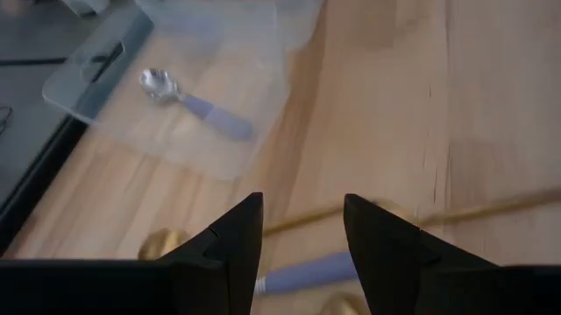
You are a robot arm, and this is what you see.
how far away is the point at (509, 203) from the camera in this shot
(Unit: centimeters) Roughly is fine.

18

I want to know how far the point at (61, 50) is from the camera. (Unit: centimeters) Roughly is fine.

235

Which is farther away in this picture, the point at (132, 237) or the point at (362, 38)?

point at (362, 38)

I want to know how far the point at (237, 101) is from the camera. (Unit: centimeters) Roughly is fine.

30

In terms of distance from the camera, does the point at (237, 21) exceed the point at (472, 183)? True or false?

True

